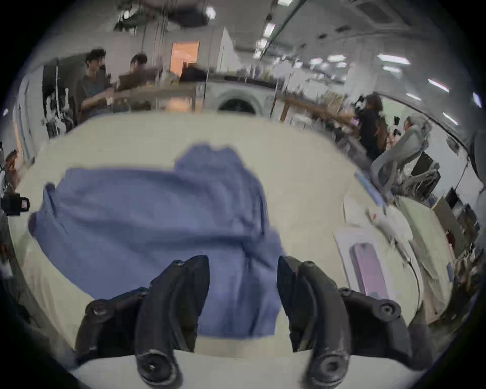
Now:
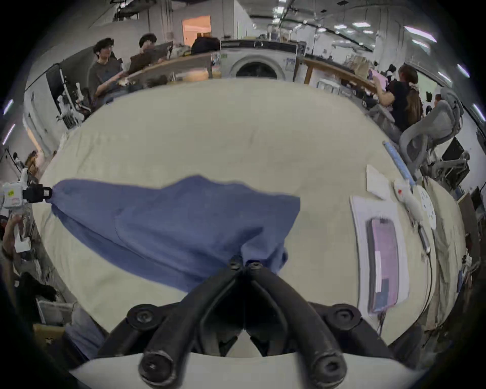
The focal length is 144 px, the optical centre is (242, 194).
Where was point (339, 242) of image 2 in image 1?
[329, 270]
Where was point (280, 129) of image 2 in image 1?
[263, 168]
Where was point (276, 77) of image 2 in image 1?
[254, 113]
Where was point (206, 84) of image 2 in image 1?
[188, 116]
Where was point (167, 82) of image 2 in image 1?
[151, 108]
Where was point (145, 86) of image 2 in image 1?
[129, 109]
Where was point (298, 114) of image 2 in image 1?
[279, 152]
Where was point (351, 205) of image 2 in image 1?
[334, 236]
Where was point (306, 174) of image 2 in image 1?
[292, 211]
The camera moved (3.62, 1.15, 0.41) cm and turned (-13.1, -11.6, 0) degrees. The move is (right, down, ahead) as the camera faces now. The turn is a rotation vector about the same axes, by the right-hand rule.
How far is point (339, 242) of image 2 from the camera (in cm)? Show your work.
In image 1: (329, 270)
Lens distortion: too large to triangulate
Depth by eye: about 17.9 cm
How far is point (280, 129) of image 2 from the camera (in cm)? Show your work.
In image 1: (263, 168)
Lens distortion: too large to triangulate
Depth by eye: about 33.2 cm
